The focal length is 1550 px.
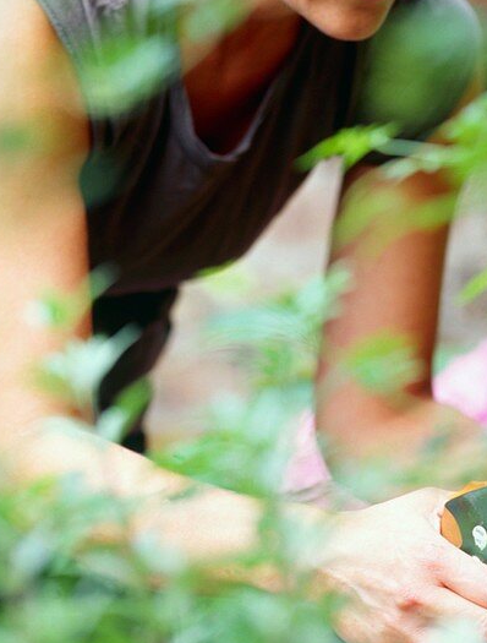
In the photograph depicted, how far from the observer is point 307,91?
165cm

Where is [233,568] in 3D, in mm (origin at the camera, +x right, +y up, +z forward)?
(-6, -157, 1000)

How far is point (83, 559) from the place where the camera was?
942mm

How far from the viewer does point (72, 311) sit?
934mm

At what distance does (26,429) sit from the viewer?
1187mm

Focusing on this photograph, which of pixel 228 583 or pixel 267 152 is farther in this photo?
pixel 267 152

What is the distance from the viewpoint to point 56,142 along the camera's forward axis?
1286mm

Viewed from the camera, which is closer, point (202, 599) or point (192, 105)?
point (202, 599)

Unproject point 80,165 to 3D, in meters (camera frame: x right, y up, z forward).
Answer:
(-0.14, 0.14, 1.38)

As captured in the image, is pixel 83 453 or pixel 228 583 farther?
pixel 83 453

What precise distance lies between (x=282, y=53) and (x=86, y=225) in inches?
13.7

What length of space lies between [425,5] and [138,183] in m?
0.34

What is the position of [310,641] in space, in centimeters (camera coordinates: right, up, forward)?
(4, -17, 83)

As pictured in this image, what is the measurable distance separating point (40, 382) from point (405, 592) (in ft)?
0.98

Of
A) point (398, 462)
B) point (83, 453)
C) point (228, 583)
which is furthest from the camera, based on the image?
point (398, 462)

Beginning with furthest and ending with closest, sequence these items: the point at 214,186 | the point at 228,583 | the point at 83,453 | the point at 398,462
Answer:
the point at 214,186, the point at 398,462, the point at 83,453, the point at 228,583

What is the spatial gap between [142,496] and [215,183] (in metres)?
0.77

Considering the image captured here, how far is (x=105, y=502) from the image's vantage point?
82cm

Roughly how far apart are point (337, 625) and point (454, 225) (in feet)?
5.17

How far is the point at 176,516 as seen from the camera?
3.59ft

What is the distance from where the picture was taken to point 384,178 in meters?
1.58

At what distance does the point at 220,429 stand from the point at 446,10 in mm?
731

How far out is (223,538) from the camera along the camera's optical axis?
1.07 meters
